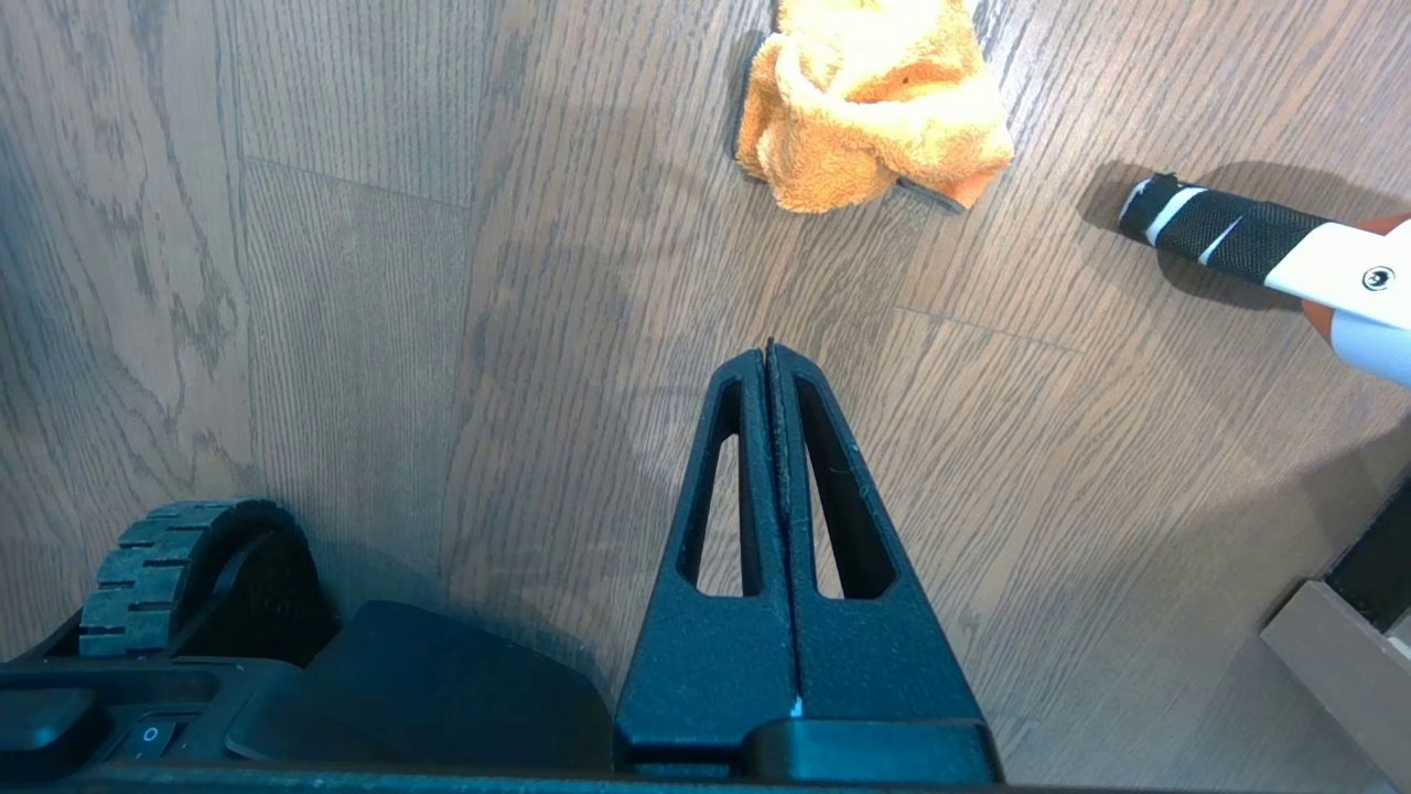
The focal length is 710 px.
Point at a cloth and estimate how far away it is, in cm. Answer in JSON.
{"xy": [870, 100], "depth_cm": 32.1}
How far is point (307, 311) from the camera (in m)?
0.44
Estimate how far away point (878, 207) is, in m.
0.40
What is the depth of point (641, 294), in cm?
42.9
